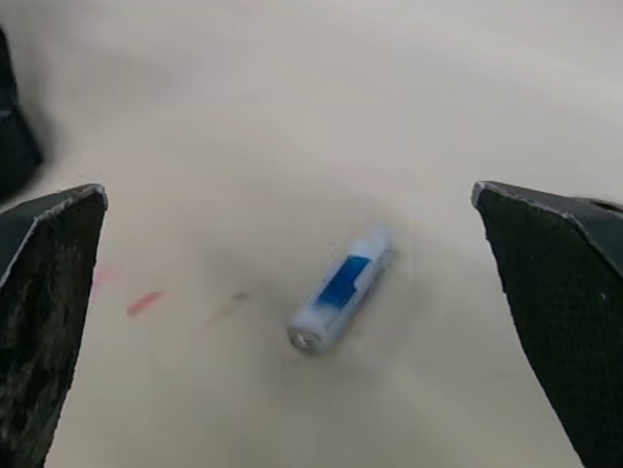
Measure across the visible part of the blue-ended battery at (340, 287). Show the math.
True span ≈ 1.4 cm
Edge pixels: (327, 276), (361, 304)
Span in the image = √((361 - 327)² + (304 - 276)²) = 44 px
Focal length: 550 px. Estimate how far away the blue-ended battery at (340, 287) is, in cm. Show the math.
Depth = focal length × true span / span in the image = 550 × 1.4 / 44 = 17.5 cm
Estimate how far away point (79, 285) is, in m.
0.09
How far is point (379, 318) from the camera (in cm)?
17.4
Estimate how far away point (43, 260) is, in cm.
7.2
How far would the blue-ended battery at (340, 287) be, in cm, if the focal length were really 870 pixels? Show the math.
Depth = focal length × true span / span in the image = 870 × 1.4 / 44 = 27.7 cm
